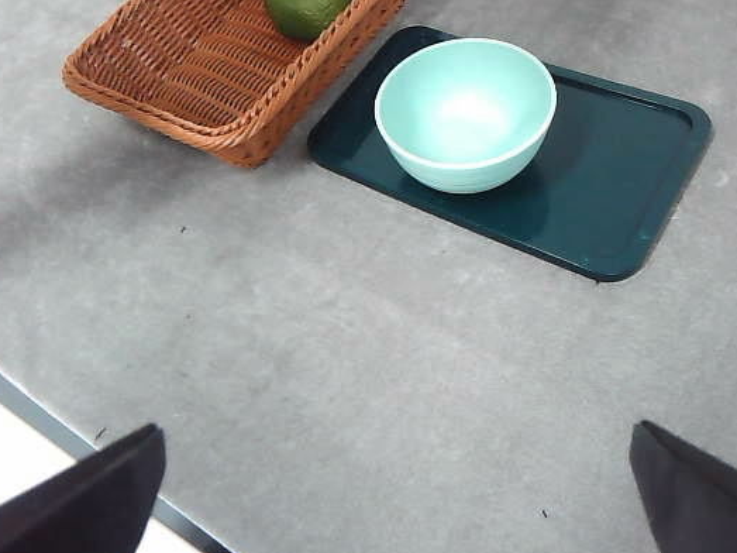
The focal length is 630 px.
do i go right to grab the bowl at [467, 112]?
yes
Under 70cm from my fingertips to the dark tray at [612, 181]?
yes
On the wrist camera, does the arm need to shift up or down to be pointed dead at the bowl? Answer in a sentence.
Camera frame says up.
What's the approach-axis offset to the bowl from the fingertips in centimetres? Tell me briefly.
Around 38.6cm forward.
